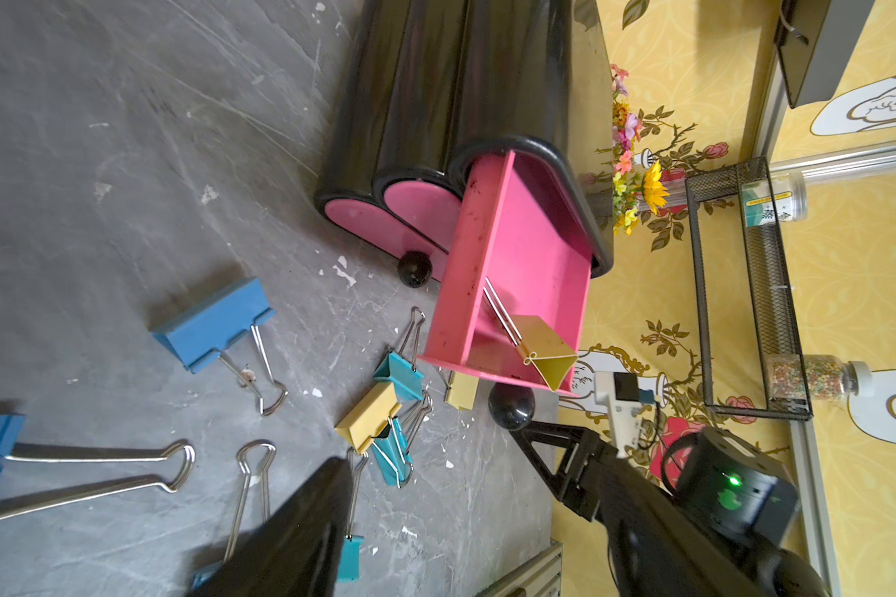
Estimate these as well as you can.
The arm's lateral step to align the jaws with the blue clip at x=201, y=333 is 14.0 centimetres left.
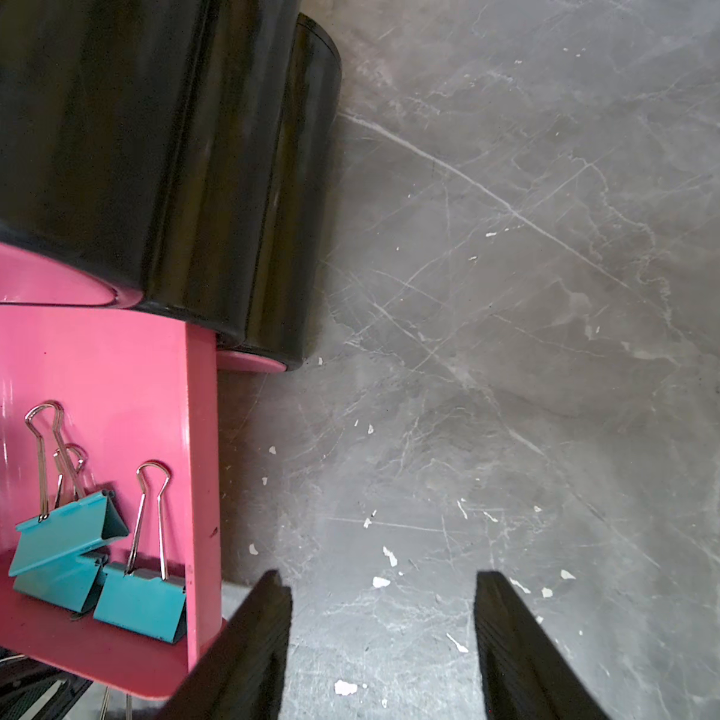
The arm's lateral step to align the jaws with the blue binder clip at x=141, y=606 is 12.0 centimetres left.
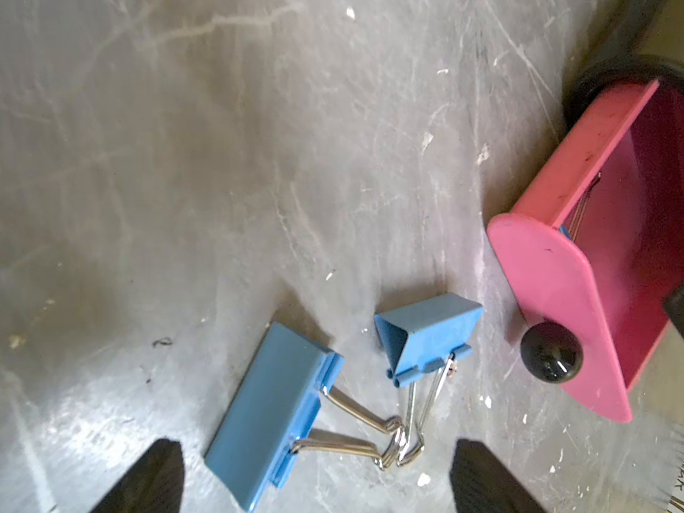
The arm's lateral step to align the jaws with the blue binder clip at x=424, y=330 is 4.7 centimetres right.
